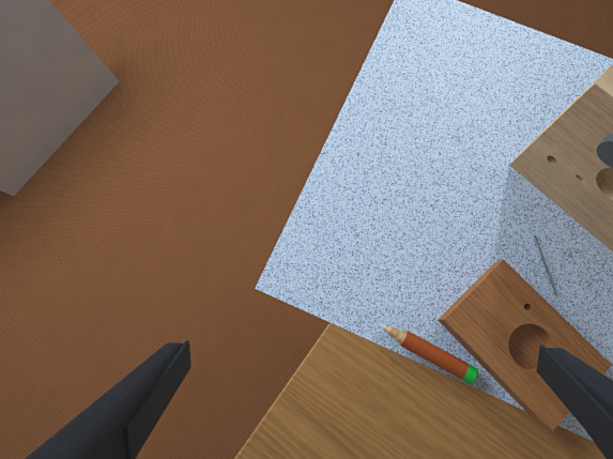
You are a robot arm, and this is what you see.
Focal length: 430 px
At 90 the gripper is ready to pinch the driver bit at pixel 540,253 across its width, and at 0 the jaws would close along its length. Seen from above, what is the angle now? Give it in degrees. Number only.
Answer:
74
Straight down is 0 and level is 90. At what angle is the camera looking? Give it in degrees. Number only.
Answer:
14
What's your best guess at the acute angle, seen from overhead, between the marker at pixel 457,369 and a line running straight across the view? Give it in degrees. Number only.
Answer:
29
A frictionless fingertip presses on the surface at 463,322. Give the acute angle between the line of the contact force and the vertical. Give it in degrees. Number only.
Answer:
0
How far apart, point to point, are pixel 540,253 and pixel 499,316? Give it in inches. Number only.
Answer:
4
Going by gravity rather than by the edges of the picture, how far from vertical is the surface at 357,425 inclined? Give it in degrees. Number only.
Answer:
90
